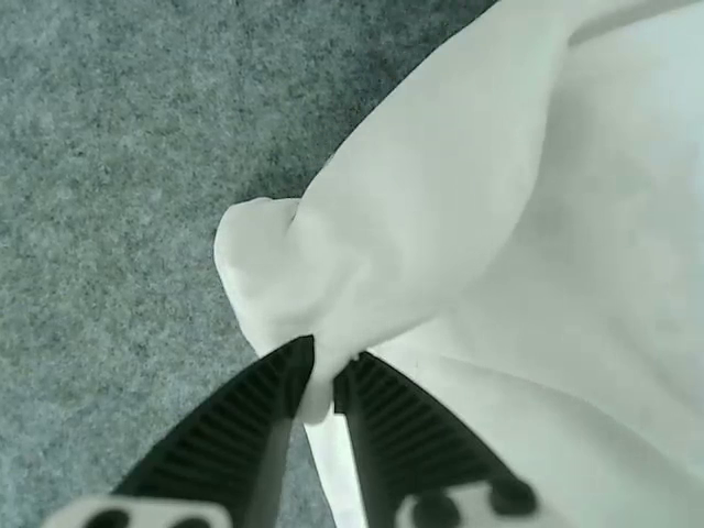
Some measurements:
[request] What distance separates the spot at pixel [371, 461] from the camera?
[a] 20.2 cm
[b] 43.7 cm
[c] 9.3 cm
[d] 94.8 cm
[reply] [c] 9.3 cm
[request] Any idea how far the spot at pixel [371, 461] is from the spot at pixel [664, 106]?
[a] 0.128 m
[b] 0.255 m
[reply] [a] 0.128 m
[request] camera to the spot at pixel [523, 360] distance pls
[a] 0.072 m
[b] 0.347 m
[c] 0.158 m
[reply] [c] 0.158 m
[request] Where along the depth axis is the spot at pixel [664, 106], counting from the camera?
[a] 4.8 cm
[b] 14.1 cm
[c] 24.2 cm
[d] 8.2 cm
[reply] [b] 14.1 cm
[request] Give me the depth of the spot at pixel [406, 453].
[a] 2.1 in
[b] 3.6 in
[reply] [b] 3.6 in
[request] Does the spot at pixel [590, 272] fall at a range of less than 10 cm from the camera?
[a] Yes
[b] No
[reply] [b] No
